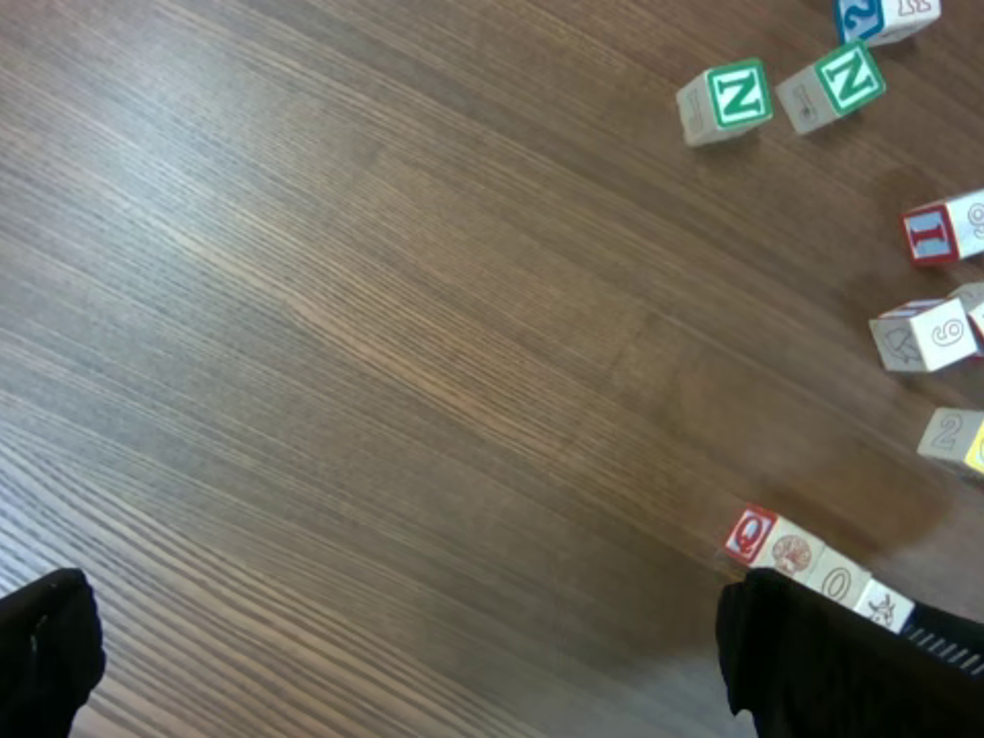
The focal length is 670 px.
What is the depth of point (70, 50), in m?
0.323
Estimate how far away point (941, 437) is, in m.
0.356
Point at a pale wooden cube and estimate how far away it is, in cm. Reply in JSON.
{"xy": [921, 331], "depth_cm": 33.3}
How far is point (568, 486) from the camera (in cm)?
35.1
